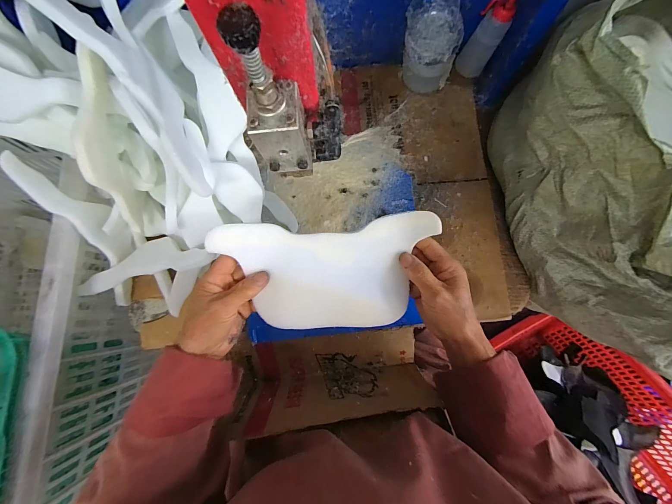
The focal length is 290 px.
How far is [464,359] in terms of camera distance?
0.34 metres

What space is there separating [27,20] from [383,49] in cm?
48.4

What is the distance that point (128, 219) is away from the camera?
1.361ft

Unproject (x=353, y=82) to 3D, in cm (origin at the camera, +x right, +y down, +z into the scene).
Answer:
(3.2, -32.1, 54.8)

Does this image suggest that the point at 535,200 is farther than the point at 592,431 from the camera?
No

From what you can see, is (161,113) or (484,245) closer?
(161,113)

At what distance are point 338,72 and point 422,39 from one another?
17.7 cm

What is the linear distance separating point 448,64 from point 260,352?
581 mm

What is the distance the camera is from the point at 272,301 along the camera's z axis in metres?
0.35

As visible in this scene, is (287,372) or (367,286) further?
(287,372)

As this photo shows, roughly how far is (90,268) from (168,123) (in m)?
0.31

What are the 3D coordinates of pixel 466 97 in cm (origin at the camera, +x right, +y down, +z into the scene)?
(24.0, -28.4, 53.2)

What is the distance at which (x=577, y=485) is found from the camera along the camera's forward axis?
11.33 inches

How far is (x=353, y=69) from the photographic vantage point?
553 millimetres

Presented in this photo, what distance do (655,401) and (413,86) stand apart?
3.044ft

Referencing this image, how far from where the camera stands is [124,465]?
0.28 metres

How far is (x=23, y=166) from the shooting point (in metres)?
0.35

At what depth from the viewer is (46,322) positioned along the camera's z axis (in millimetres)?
370

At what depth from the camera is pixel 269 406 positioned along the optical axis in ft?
1.42

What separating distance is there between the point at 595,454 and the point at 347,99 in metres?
0.94

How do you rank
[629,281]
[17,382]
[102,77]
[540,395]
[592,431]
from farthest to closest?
[540,395]
[592,431]
[629,281]
[17,382]
[102,77]

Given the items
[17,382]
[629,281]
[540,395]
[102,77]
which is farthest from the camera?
[540,395]

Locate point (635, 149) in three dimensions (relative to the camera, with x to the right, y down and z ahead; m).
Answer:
(0.337, -0.115, 0.325)
